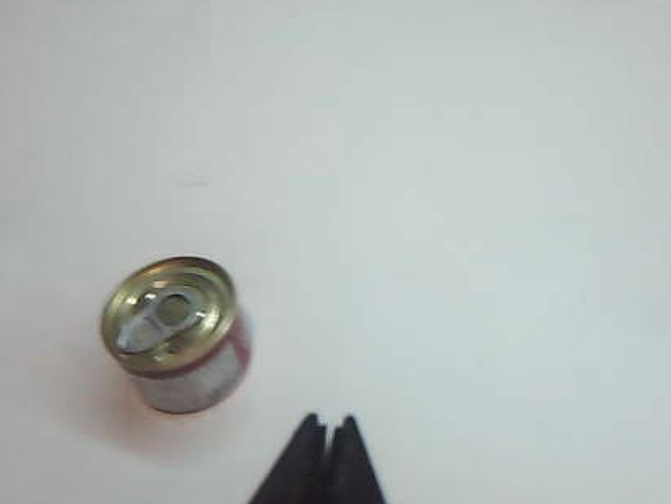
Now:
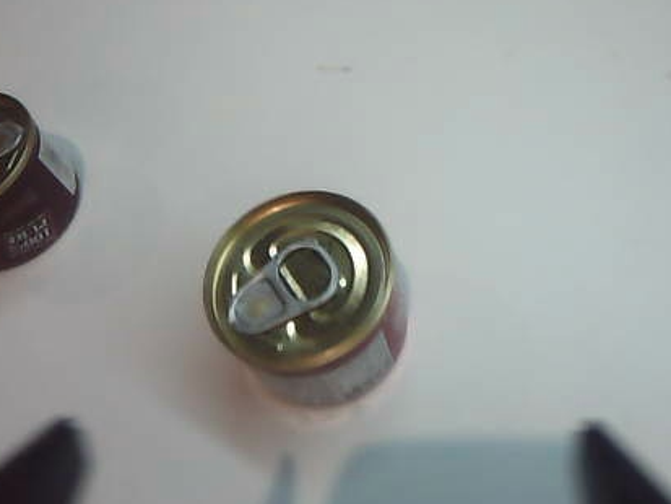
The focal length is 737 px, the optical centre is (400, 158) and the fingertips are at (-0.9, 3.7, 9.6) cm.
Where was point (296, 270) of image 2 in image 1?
[168, 309]
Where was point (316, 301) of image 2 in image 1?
[181, 327]
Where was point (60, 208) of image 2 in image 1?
out of view
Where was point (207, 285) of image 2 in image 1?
[102, 323]
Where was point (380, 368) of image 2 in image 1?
[233, 375]
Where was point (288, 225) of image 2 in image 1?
[162, 281]
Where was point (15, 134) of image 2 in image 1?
out of view
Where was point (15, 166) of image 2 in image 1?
out of view
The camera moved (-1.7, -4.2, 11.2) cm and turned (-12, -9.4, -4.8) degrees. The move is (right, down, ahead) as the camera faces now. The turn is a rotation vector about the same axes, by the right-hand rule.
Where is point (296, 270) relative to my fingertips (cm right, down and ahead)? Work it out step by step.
Same point in image 1: (168, 309)
Lens distortion: small
With the camera's turn undone = (168, 309) rotated by (12, 9.4, 4.8) degrees = (294, 136)
Parallax in y = 136 − 270 = -134 px
Pixels from centre = 136 − 158 = -22 px
Depth = (focal length × move down − pixels from centre × move ahead) ÷ parallax = (737 × (-4.2) − (-22) × 11.2) ÷ (-134) = (-3095.4 − (-246.4)) ÷ (-134) = -2849 ÷ (-134) = 21.3 cm
Right of the camera = (x − centre x) × depth ÷ focal length = (296 − 400) × 21.3 ÷ 737 = -3.0 cm
Down from the camera = (y − centre y) × depth ÷ focal length = (270 − 158) × 21.3 ÷ 737 = 3.2 cm
Offset = (right, down, depth) − fingertips = (-3.0, 3.2, 21.3) − (-0.9, 3.7, 9.6) = (-2.1, -0.5, 11.7) cm
If I closed now, would that point be between the fingertips? no
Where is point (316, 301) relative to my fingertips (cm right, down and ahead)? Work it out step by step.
Same point in image 1: (181, 327)
Lens distortion: small
With the camera's turn undone = (181, 327) rotated by (12, 9.4, 4.8) degrees = (305, 154)
Parallax in y = 154 − 301 = -147 px
Pixels from centre = 154 − 158 = -4 px
Depth = (focal length × move down − pixels from centre × move ahead) ÷ parallax = (737 × (-4.2) − (-4) × 11.2) ÷ (-147) = (-3095.4 − (-44.8)) ÷ (-147) = -3050.6 ÷ (-147) = 20.8 cm
Right of the camera = (x − centre x) × depth ÷ focal length = (316 − 400) × 20.8 ÷ 737 = -2.4 cm
Down from the camera = (y − centre y) × depth ÷ focal length = (301 − 158) × 20.8 ÷ 737 = 4.0 cm
Offset = (right, down, depth) − fingertips = (-2.4, 4.0, 20.8) − (-0.9, 3.7, 9.6) = (-1.5, 0.3, 11.2) cm
If I closed now, would that point be between the fingertips? no
